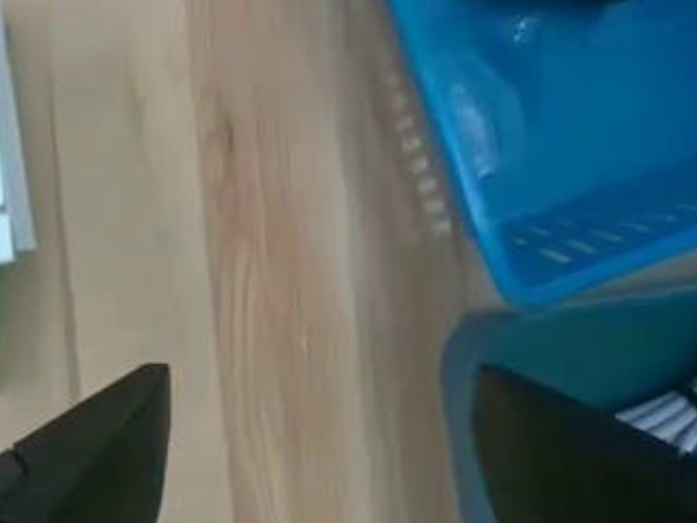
1. Point (616, 29): more than 30 cm from the lens or not?
No.
2. Report the depth difference of point (162, 145) with respect to point (140, 453).
12.8 cm.
3. Please estimate how far point (390, 18) lies from point (115, 390).
16.4 cm.
4. Is point (115, 390) farther from the camera than point (433, 364)?
No.
5. Need depth of point (396, 429) from the camera.
22.3 cm.
